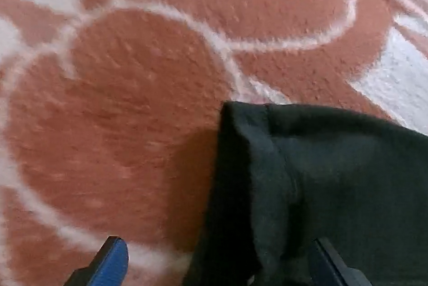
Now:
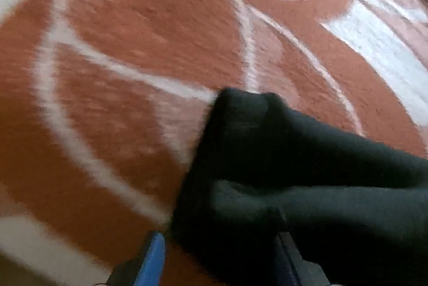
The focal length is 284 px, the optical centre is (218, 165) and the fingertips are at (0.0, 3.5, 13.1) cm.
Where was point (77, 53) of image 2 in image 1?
[24, 207]
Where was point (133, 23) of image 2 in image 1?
[88, 145]
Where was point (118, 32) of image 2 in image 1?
[68, 165]
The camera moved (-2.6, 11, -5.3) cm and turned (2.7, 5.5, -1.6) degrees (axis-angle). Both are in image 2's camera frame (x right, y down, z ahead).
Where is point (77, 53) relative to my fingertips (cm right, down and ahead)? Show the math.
Same point in image 1: (24, 207)
Lens distortion: too large to triangulate
Depth by eye ≈ 18.2 cm
Right of the camera ≈ -10.5 cm
Down from the camera ≈ -8.3 cm
From the fingertips = (right, down, depth) - fingertips = (-10.5, -8.3, 18.2) - (0.0, 3.5, 13.1) = (-10.5, -11.8, 5.1) cm
Between the fingers? no
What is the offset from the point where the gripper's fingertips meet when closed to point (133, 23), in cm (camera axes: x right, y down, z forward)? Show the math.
Same point in image 1: (88, 145)
Lens distortion: too large to triangulate
Depth by eye ≈ 20.7 cm
Right of the camera ≈ -7.0 cm
Down from the camera ≈ -11.7 cm
From the fingertips = (right, down, depth) - fingertips = (-7.0, -11.7, 20.7) - (0.0, 3.5, 13.1) = (-7.0, -15.2, 7.6) cm
Between the fingers? no
